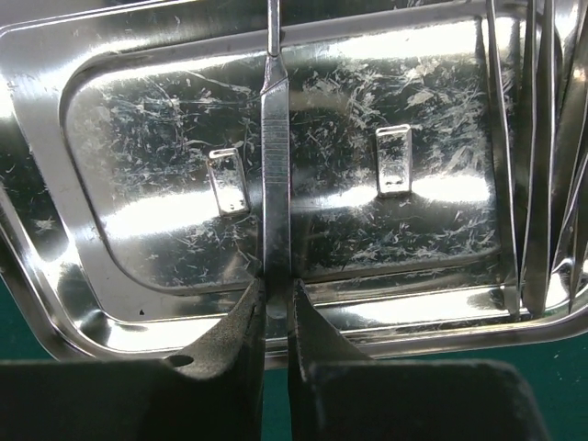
> Compare the point at <275, 401> with the point at <169, 178>: which one is closer to the camera?
1. the point at <169, 178>
2. the point at <275, 401>
1. the point at <169, 178>
> Let me know the depth of the point at <493, 189>.
1. 0.07 m
2. 0.13 m
2. 0.13 m
> Tell me the distance from the viewpoint to the point at <204, 333>.
1. 0.03 m
2. 0.15 m
3. 0.09 m
4. 0.05 m
3. 0.09 m
> Distance from camera: which is greater, the point at <271, 149> or the point at <147, 266>?
1. the point at <147, 266>
2. the point at <271, 149>
1. the point at <147, 266>
